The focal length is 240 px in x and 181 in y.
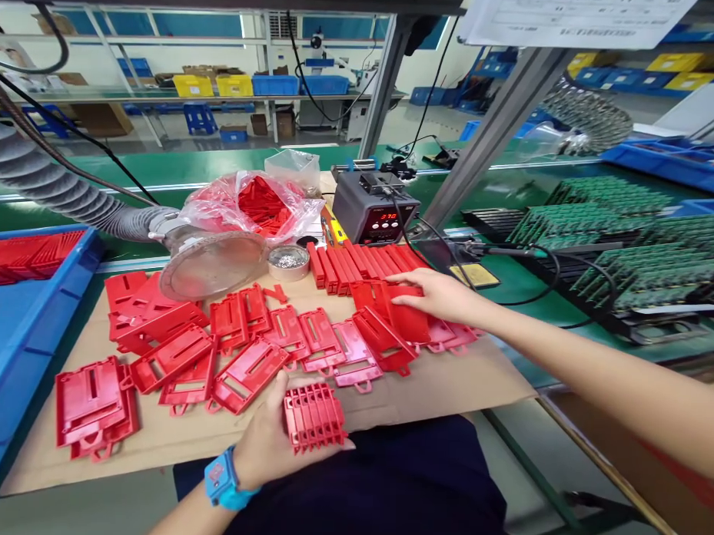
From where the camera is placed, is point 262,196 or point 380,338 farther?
point 262,196

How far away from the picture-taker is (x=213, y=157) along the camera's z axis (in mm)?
3625

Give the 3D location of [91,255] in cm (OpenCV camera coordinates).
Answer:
(-53.6, -3.3, 37.4)

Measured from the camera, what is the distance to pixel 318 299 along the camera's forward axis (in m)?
0.43

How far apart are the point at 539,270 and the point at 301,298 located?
50.2 cm

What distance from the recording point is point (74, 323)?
30.4 centimetres

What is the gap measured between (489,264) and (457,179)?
259 mm

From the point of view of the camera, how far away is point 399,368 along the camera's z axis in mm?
351

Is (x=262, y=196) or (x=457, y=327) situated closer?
(x=457, y=327)

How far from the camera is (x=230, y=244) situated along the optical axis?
15.16 inches

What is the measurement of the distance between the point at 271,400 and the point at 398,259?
14.50 inches

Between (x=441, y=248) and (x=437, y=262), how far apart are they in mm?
48

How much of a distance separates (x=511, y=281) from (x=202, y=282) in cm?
59.8

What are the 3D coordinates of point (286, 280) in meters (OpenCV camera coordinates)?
(-0.137, 0.033, 0.444)

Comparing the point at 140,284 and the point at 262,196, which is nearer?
the point at 140,284

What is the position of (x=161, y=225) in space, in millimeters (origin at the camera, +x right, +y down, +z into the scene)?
(-311, -89, 320)

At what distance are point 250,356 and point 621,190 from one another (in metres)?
0.93

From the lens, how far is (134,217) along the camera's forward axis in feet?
1.07

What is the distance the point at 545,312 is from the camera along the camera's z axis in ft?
1.77

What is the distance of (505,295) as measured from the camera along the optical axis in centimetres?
53.4

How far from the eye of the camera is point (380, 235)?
51.5cm
